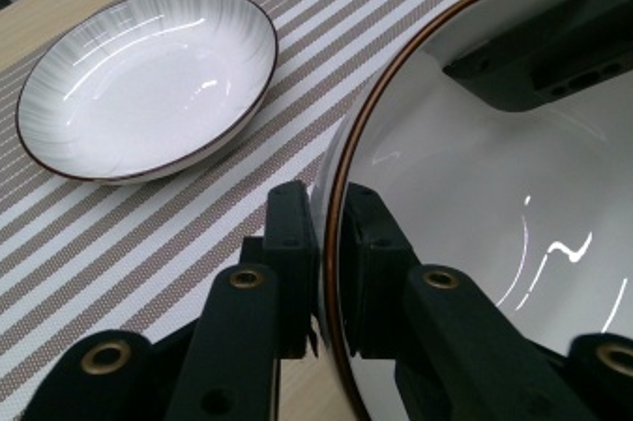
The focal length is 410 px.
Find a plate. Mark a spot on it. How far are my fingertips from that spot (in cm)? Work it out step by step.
Where the fingertips would meet: pixel (319, 223), depth ≈ 11.4 cm
Plate: pixel (145, 88), depth ≈ 29.9 cm
Forward = object depth − fingertip depth = 29.9 − 11.4 = 18.5 cm
Right of the fingertips ≈ -11.3 cm
Down from the fingertips ≈ -8.7 cm
Distance = √(forward² + right² + down²) = √(18.5² + (-11.3)² + (-8.7)²) = 23.4 cm
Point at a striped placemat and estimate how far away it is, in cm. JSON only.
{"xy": [40, 259], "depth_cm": 24.4}
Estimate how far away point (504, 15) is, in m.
0.08
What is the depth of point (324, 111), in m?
0.27
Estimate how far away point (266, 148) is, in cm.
26.0
